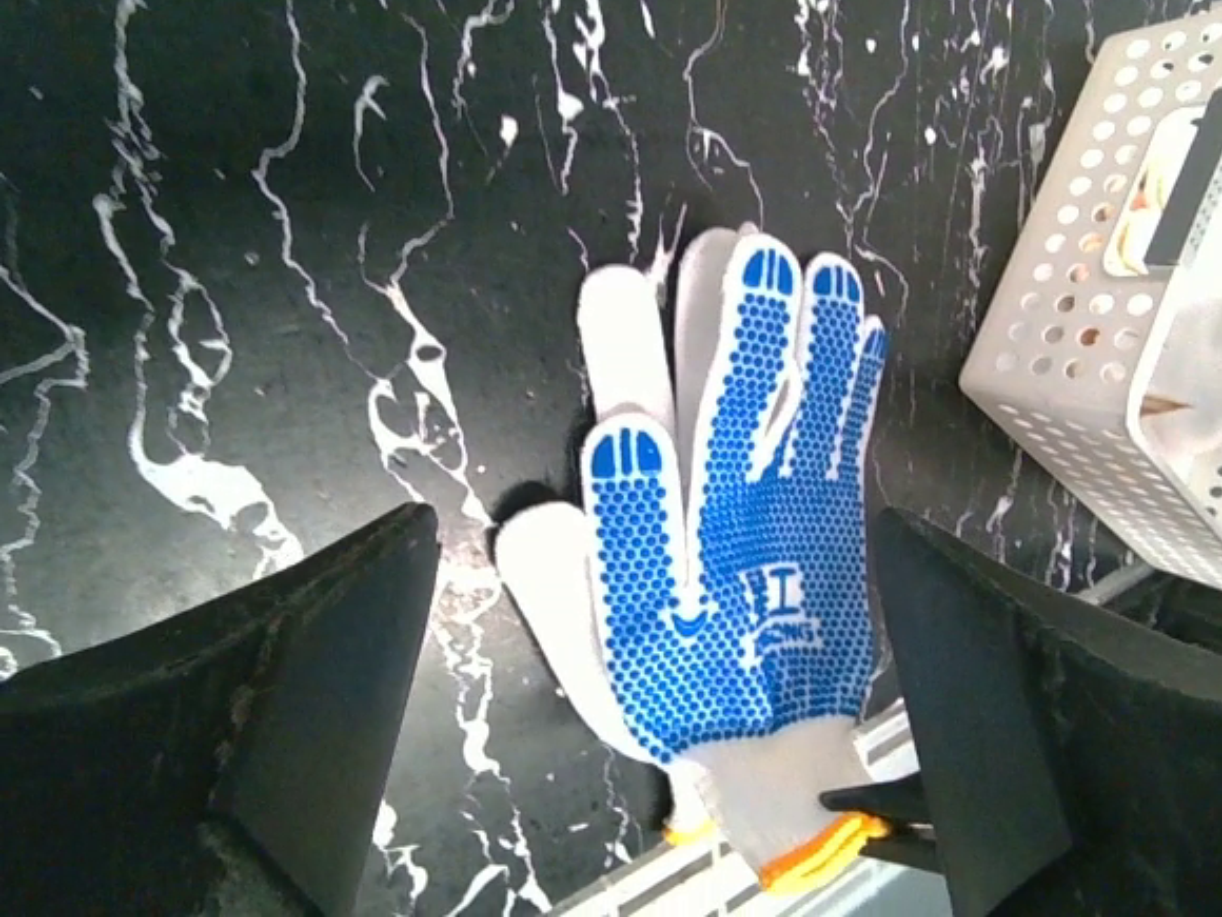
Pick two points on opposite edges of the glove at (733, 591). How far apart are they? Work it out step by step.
Physical size: about 18.0 cm
Opposite edges: (732, 260), (735, 846)
Apparent size = sqrt((735 - 732)^2 + (846 - 260)^2) = 586 px
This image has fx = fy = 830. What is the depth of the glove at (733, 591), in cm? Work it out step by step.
Depth = focal length * physical size / apparent size = 830 * 18.0 / 586 = 25.5 cm
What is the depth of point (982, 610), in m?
0.10
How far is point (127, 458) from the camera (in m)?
0.19
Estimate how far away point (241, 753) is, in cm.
8.0
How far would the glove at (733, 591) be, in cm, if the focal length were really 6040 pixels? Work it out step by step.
Depth = focal length * physical size / apparent size = 6040 * 18.0 / 586 = 185.5 cm
